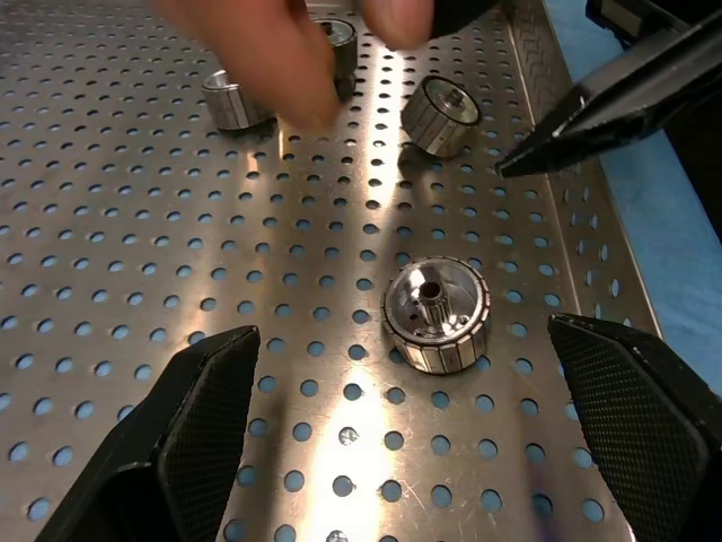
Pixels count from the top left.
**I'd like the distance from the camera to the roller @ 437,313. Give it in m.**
roughly 0.149 meters

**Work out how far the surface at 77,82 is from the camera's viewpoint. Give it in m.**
roughly 0.270 meters

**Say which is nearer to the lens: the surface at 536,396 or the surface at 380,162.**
the surface at 536,396

